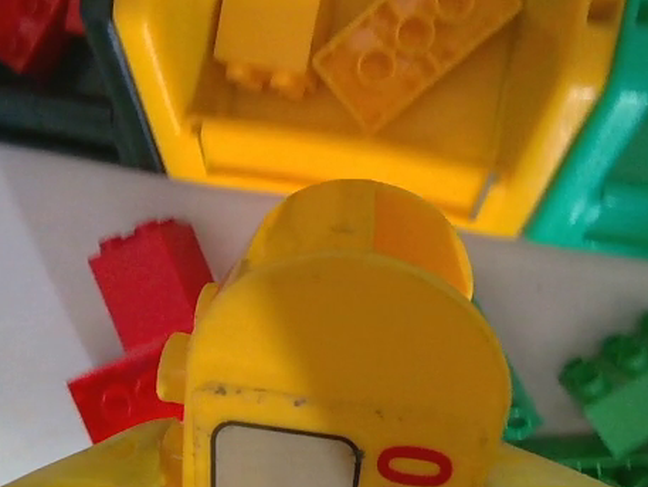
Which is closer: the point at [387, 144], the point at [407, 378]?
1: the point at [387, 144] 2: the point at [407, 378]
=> 2
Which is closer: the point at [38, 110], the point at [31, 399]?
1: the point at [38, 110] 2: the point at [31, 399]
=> 1
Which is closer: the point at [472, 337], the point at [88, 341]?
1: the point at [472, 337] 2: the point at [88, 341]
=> 1
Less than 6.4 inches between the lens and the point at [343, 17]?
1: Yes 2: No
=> 2
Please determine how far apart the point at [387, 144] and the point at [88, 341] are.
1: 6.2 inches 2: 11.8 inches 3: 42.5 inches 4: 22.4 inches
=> 1
